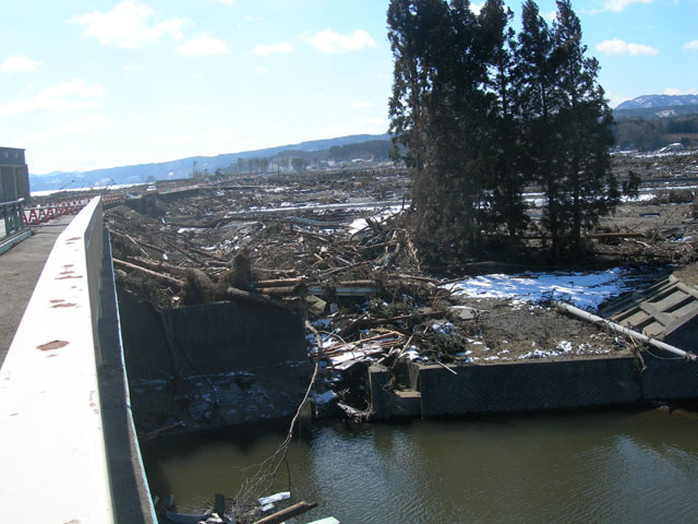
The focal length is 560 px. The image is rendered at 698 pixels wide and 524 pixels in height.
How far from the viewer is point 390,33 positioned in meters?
21.4

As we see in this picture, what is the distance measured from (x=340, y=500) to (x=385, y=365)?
4029 mm

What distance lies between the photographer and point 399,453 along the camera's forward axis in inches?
400

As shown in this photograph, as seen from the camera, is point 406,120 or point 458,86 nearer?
point 458,86

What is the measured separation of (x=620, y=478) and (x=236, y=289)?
8.56 metres

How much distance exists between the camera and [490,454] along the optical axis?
1008 centimetres

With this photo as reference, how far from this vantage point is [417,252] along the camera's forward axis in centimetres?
1928

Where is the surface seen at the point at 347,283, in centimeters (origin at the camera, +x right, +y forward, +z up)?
(-5, 1596, -60)

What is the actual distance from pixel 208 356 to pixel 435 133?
37.2 feet

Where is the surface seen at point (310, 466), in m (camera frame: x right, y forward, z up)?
(-0.67, 9.77, -3.56)

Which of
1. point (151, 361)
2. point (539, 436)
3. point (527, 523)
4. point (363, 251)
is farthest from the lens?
point (363, 251)

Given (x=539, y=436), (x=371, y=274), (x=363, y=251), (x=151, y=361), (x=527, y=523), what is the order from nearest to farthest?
(x=527, y=523) < (x=539, y=436) < (x=151, y=361) < (x=371, y=274) < (x=363, y=251)

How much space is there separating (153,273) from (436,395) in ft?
25.2

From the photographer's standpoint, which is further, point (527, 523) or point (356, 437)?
point (356, 437)

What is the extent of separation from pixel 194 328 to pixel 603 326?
30.4ft

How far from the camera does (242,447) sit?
35.1ft

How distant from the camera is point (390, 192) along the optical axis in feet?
170

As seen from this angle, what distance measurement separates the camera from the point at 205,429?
11344mm

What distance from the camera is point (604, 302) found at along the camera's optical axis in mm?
14391

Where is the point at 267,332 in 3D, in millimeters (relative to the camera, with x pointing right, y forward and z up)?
(-1889, 13055, -1635)

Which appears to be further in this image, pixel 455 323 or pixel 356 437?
pixel 455 323

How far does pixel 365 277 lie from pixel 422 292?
1.82 m

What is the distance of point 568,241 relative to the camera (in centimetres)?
1883
